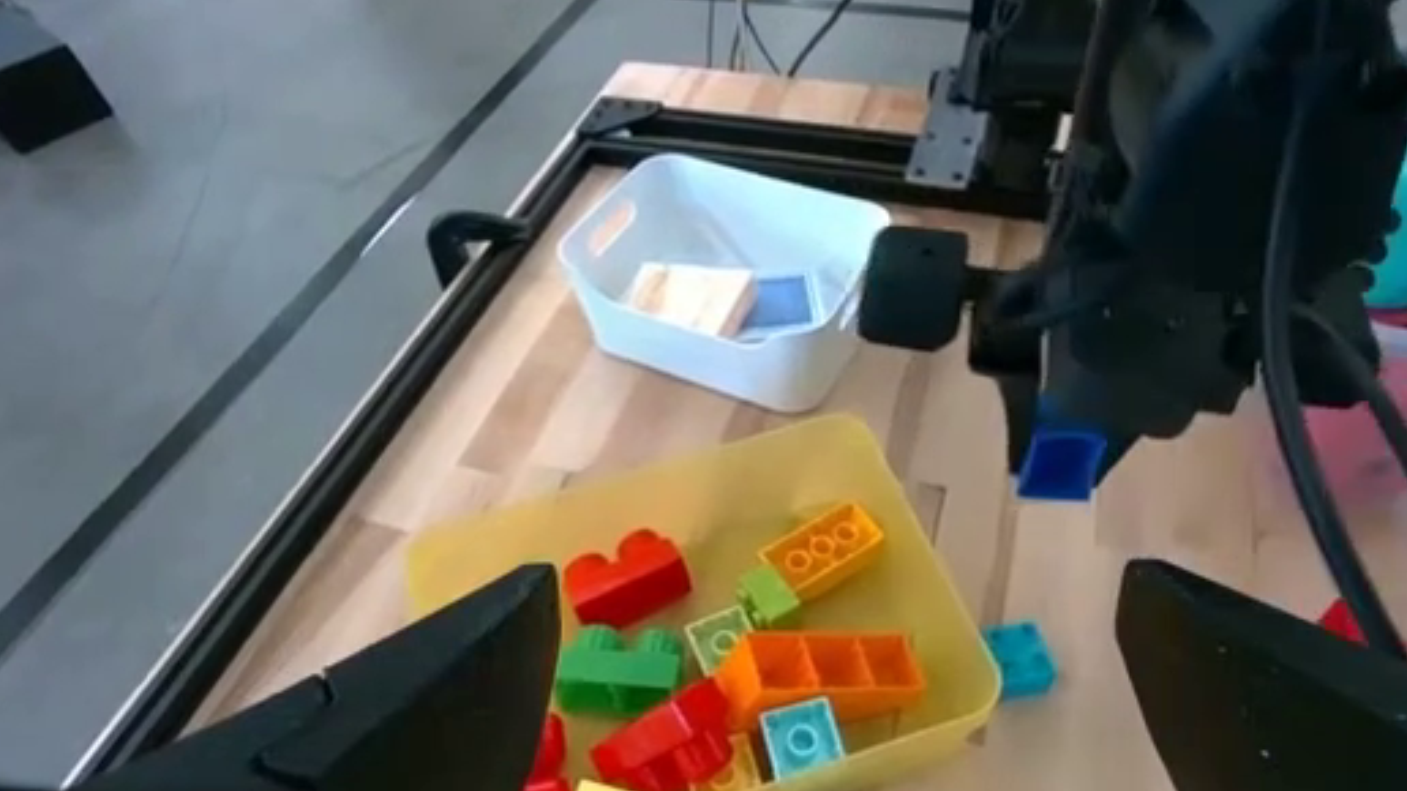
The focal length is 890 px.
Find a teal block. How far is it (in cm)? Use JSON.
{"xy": [803, 737], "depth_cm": 40.2}
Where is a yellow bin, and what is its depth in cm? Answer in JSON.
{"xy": [737, 492], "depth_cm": 51.2}
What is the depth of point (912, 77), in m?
2.690
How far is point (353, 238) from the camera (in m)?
2.255
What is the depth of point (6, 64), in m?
2.502
